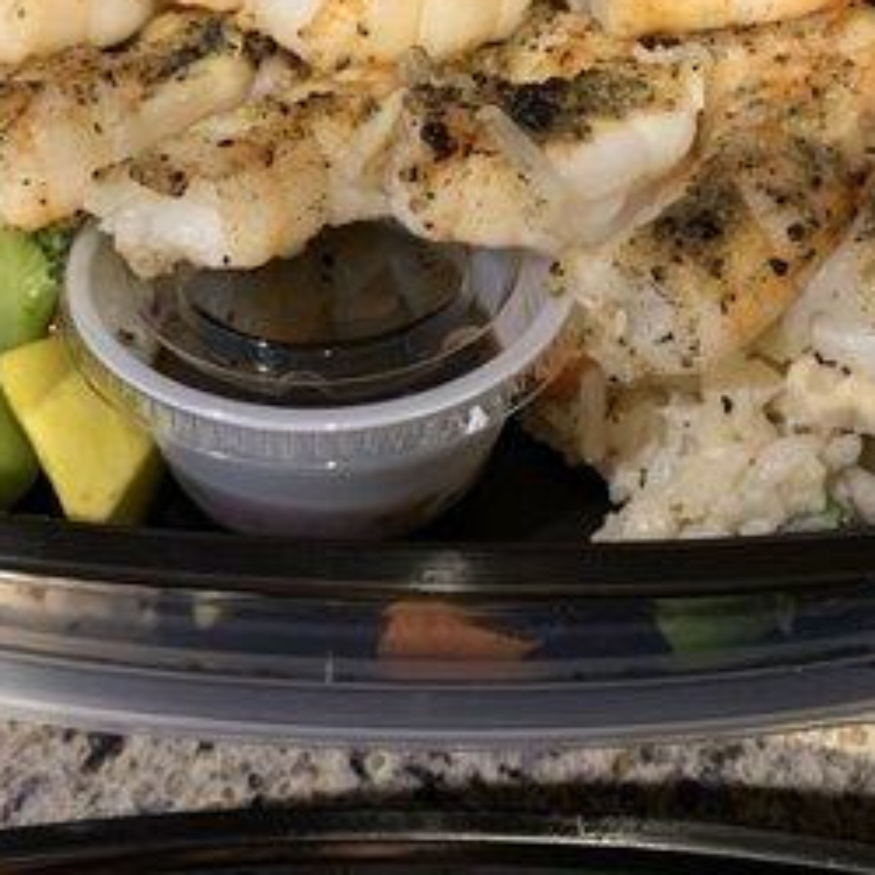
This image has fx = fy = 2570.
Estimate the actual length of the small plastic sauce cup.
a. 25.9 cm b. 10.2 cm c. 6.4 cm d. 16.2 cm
c. 6.4 cm
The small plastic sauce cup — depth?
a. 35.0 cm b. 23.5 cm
a. 35.0 cm
